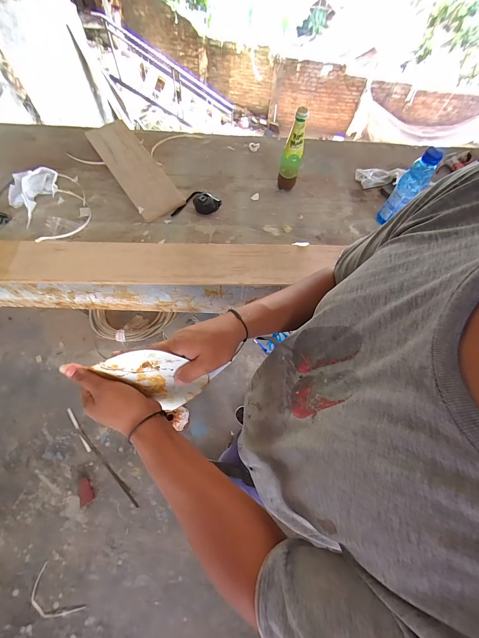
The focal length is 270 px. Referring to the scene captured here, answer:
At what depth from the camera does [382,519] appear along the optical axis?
165 mm

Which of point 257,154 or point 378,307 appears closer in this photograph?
point 378,307

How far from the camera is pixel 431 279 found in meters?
0.204

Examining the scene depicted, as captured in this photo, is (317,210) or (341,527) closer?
(341,527)

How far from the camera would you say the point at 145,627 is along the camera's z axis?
1017 mm

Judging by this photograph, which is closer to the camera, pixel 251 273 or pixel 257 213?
pixel 251 273

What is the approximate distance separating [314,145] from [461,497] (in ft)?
3.269

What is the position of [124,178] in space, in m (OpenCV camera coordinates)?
(-0.354, -0.436, 0.825)

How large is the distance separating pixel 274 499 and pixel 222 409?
924 millimetres

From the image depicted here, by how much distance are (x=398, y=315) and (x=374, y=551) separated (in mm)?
161

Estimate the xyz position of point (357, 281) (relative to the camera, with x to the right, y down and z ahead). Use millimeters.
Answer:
(120, -38, 273)

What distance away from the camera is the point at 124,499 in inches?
46.51

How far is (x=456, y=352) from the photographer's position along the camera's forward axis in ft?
0.538

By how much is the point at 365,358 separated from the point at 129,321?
4.688 ft

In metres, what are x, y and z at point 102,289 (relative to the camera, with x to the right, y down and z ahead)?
(-0.376, -0.081, 0.730)

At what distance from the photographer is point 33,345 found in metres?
1.480

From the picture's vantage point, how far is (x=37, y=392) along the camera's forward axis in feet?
4.434

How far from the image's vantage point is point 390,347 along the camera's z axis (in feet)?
0.686

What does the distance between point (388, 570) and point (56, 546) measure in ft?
4.870

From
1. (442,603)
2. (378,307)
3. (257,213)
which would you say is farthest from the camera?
(257,213)

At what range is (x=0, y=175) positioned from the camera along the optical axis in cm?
81.0

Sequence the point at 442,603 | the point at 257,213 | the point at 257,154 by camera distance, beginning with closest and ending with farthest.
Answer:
the point at 442,603
the point at 257,213
the point at 257,154

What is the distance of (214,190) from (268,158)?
0.773 ft
